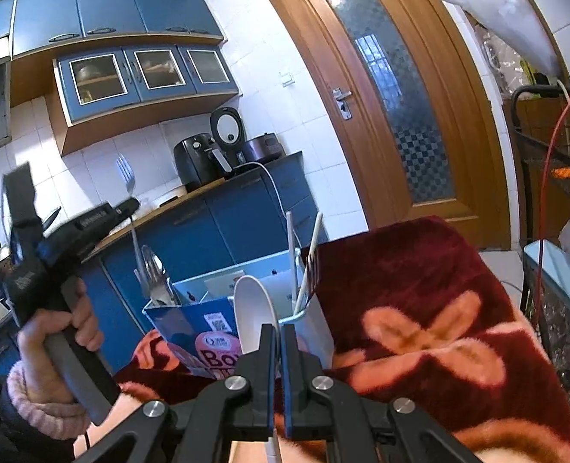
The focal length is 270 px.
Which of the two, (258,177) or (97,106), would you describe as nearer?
(97,106)

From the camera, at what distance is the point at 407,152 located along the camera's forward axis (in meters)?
1.238

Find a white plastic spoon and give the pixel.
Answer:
(253,310)

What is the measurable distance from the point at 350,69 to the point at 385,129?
368 millimetres

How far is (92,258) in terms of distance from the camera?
0.630 meters

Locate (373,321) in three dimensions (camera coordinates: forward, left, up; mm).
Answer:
(274, -100, -99)

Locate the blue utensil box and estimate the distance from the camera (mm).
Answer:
(192,318), 231 mm

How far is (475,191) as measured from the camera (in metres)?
1.111

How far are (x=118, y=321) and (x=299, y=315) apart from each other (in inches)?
27.90

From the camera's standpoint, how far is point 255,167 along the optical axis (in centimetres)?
134.6

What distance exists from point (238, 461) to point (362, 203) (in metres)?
1.461

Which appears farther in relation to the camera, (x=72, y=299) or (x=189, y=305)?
(x=189, y=305)

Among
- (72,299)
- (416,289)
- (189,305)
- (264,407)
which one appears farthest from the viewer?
(416,289)

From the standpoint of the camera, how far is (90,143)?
1.033 m

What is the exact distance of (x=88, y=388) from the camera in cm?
13.2

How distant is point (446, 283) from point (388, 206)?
1.223 m

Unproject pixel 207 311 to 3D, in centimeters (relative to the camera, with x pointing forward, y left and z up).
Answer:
(22.4, 7.0, -7.1)

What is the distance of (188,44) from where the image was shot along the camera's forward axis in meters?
1.254

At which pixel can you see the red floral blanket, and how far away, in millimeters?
(425,292), 274 millimeters

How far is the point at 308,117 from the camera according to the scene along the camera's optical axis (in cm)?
144.8
